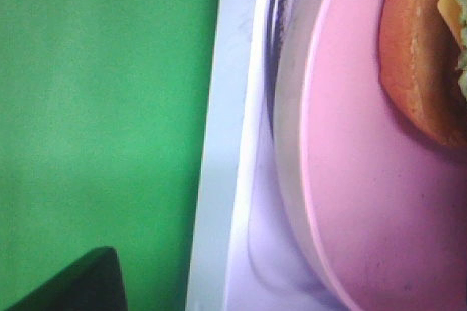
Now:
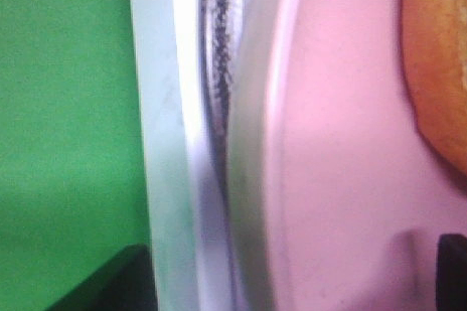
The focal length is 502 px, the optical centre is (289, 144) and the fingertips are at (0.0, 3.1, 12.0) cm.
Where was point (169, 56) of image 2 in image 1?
[249, 1]
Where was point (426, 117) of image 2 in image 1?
[386, 70]
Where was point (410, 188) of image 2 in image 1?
[372, 116]
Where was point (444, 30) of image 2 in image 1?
[406, 17]
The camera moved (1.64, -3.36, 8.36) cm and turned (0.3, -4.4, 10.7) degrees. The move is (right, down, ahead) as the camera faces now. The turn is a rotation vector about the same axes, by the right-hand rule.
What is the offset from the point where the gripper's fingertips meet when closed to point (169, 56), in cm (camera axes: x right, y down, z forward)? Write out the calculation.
Match in image 1: (249, 1)
Lens distortion: small
With the camera's turn undone = (249, 1) rotated by (-0.3, 4.4, -10.7) degrees = (262, 11)
Parallax in x = 262 - 169 = 93 px
Pixels from centre = 262 - 289 = -27 px
Depth = (focal length * move right - pixels from centre * move ahead) / parallax = (502 * 1.64 - (-27) * 8.36) / 93 = (823.28 - (-225.72)) / 93 = 1049 / 93 = 11.3 cm
Right of the camera = (x - centre x) * depth / focal length = (169 - 289) * 11.3 / 502 = -2.7 cm
Down from the camera = (y - centre y) * depth / focal length = (56 - 144) * 11.3 / 502 = -2.0 cm
From the fingertips = (right, down, depth) - fingertips = (-2.7, -2.0, 11.3) - (0.0, 3.1, 12.0) = (-2.7, -5.1, -0.7) cm
Would closing now pinch that exact spot? no
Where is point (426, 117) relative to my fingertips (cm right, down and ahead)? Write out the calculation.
Match in image 1: (386, 70)
Lens distortion: small
With the camera's turn undone = (386, 70) rotated by (-0.3, 4.4, -10.7) degrees = (411, 51)
Parallax in y = 51 - 117 = -66 px
Pixels from centre = 51 - 144 = -93 px
Depth = (focal length * move down - pixels from centre * move ahead) / parallax = (502 * (-3.36) - (-93) * 8.36) / (-66) = (-1686.72 - (-777.48)) / (-66) = -909.24 / (-66) = 13.8 cm
Right of the camera = (x - centre x) * depth / focal length = (426 - 289) * 13.8 / 502 = 3.8 cm
Down from the camera = (y - centre y) * depth / focal length = (117 - 144) * 13.8 / 502 = -0.7 cm
From the fingertips = (right, down, depth) - fingertips = (3.8, -0.7, 13.8) - (0.0, 3.1, 12.0) = (3.8, -3.8, 1.8) cm
Would closing now pinch that exact spot? no
